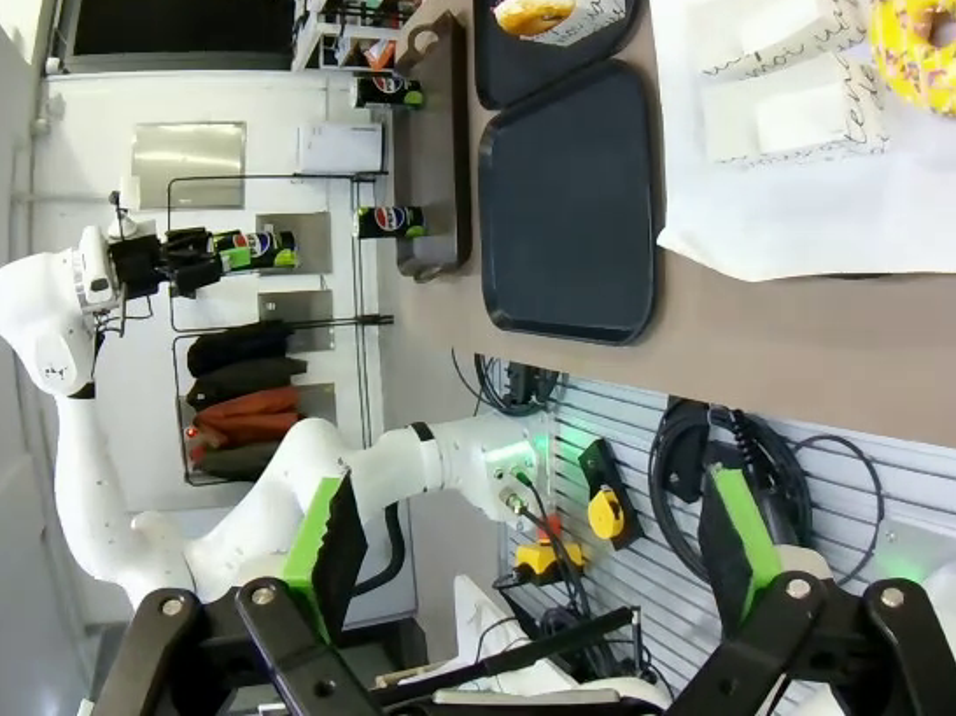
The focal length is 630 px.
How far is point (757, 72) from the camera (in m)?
0.377
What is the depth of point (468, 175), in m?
0.873
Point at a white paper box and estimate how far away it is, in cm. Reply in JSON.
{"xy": [797, 14], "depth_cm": 32.7}
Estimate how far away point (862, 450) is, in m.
0.513
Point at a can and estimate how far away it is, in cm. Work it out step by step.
Pixel: (384, 221)
Endpoints: (354, 223), (424, 223)
Size in the image = 424 - 354 = 70 px
Real size ≈ 11.7 cm
Depth = focal length · real size / size in the image = 630 · 11.7 / 70 = 105.3 cm
